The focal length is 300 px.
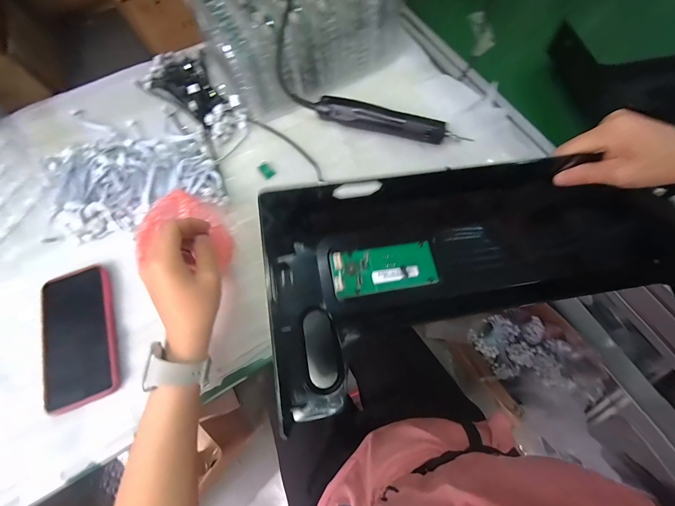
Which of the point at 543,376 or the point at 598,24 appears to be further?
the point at 598,24

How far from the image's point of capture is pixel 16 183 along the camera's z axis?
1.356ft

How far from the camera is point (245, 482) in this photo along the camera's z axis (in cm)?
98.3

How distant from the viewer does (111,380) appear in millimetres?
338

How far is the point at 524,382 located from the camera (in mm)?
857

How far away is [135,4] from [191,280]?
1.395 metres

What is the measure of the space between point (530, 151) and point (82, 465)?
700 millimetres

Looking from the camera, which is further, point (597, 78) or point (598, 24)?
point (598, 24)

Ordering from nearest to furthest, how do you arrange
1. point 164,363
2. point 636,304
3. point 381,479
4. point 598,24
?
point 164,363 → point 381,479 → point 636,304 → point 598,24

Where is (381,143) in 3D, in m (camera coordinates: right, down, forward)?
(0.067, -0.168, 0.451)

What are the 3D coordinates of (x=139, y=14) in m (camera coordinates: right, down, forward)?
(-0.753, -0.904, 1.121)

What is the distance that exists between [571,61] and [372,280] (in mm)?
512

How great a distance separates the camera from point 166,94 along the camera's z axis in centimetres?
51.4

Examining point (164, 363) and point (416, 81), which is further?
point (416, 81)

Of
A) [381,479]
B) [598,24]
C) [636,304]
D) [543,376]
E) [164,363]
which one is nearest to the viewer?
[164,363]

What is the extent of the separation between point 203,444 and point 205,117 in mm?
763

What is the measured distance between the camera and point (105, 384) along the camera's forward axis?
0.335m

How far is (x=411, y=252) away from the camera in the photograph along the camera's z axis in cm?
32.2

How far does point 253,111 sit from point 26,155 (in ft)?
1.111

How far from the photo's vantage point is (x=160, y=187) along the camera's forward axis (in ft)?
1.373

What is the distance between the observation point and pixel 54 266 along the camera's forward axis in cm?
40.4

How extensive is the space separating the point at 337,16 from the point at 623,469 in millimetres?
998

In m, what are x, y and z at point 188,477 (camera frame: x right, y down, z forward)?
(-0.138, 0.208, 0.274)
